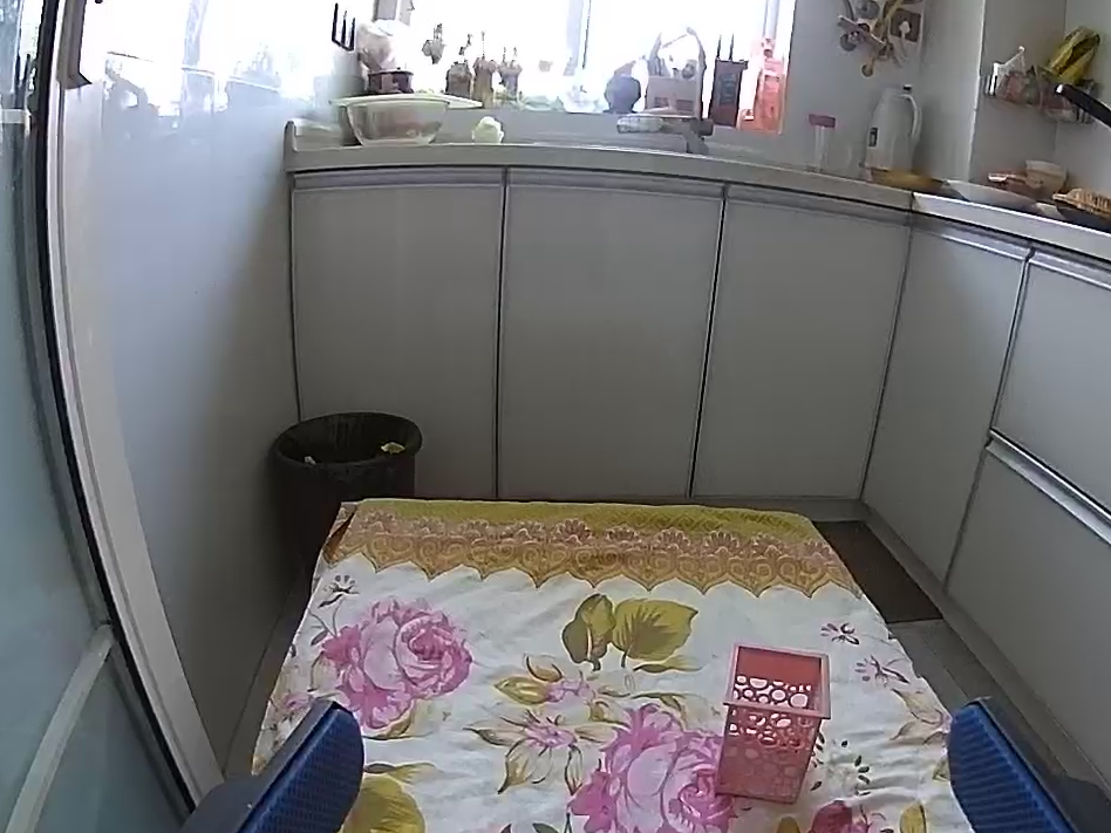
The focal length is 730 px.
To slide the pink basket near (774, 707) away from the centre of the photo, which side of it should I push, left or right?
left
Tapping the pink basket near (774, 707) on its left edge sends it which way, toward the centre or away from the centre of the image?
away from the centre
